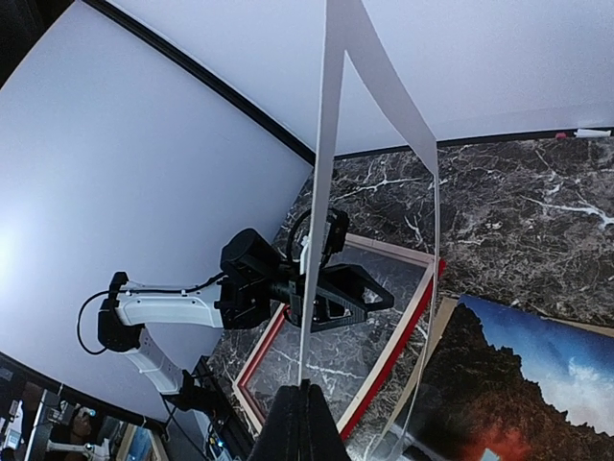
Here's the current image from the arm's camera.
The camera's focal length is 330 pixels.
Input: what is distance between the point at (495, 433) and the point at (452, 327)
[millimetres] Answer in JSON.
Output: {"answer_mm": 159}
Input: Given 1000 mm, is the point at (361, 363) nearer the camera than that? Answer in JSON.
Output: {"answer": true}
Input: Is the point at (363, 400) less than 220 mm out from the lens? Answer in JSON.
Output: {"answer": false}
